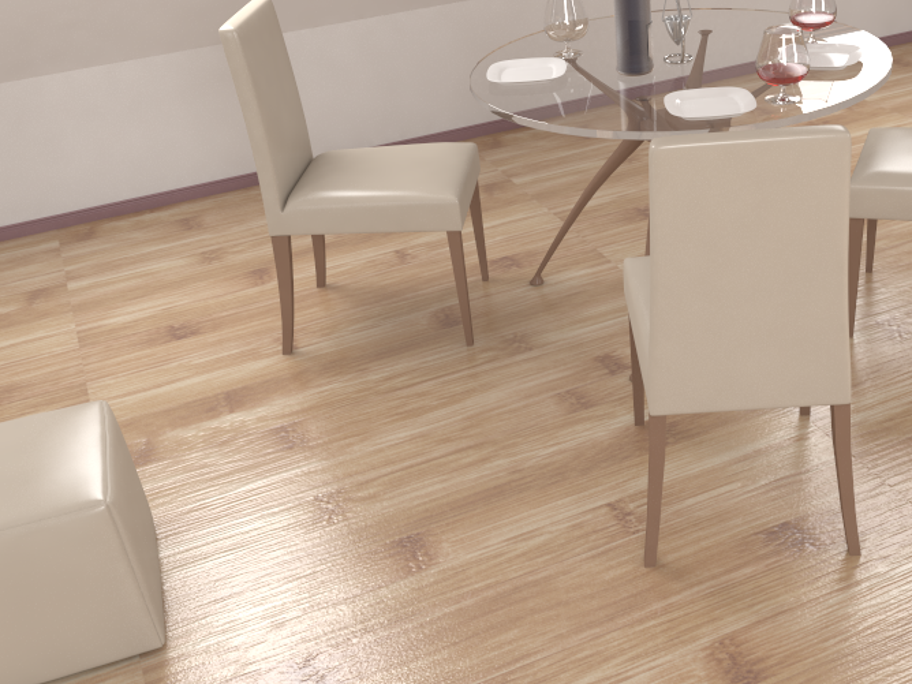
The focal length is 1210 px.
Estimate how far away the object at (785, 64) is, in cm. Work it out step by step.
Edges: (782, 25), (782, 104)
Physical size ≈ 20.1 cm
Size in the image = 104 - 25 = 79 px
Distance from the camera = focal length × physical size / size in the image = 1210 × 20.1 / 79 = 307.9 cm
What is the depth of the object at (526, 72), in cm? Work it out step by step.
Edges: (486, 73), (566, 67)
Physical size ≈ 23.0 cm
Size in the image = √((566 - 486)² + (73 - 67)²) = 80 px
Distance from the camera = focal length × physical size / size in the image = 1210 × 23.0 / 80 = 347.9 cm
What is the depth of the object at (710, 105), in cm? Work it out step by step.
Edges: (664, 106), (756, 100)
Physical size ≈ 23.3 cm
Size in the image = √((756 - 664)² + (106 - 100)²) = 92 px
Distance from the camera = focal length × physical size / size in the image = 1210 × 23.3 / 92 = 306.4 cm
